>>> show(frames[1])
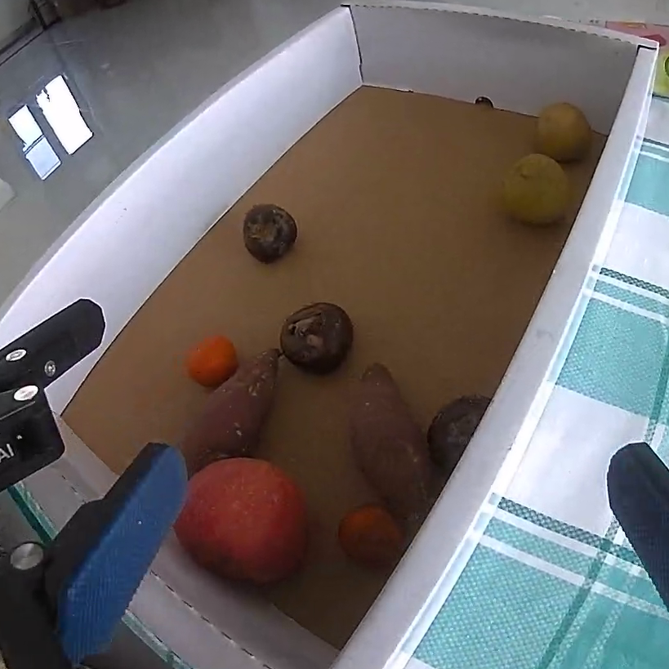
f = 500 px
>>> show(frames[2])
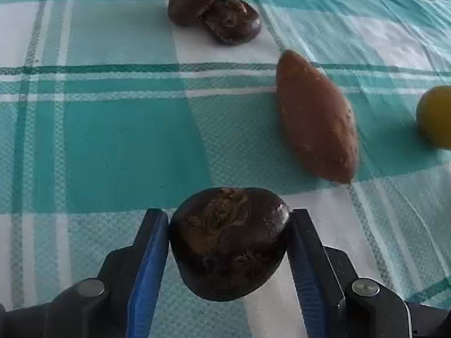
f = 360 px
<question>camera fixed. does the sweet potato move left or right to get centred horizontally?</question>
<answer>left</answer>
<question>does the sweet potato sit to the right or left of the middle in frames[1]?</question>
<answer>left</answer>
